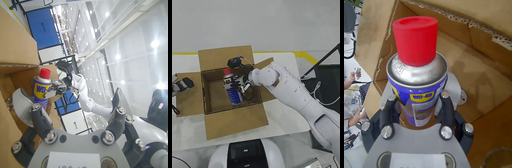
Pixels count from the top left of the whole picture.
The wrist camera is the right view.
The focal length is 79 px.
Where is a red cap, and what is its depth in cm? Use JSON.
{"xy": [415, 41], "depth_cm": 5.5}
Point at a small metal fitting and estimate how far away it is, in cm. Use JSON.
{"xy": [463, 97], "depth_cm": 22.7}
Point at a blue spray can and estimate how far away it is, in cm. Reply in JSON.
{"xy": [419, 86], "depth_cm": 6.6}
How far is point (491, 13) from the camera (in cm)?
6.3
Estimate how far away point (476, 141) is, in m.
0.145
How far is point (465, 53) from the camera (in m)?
0.214
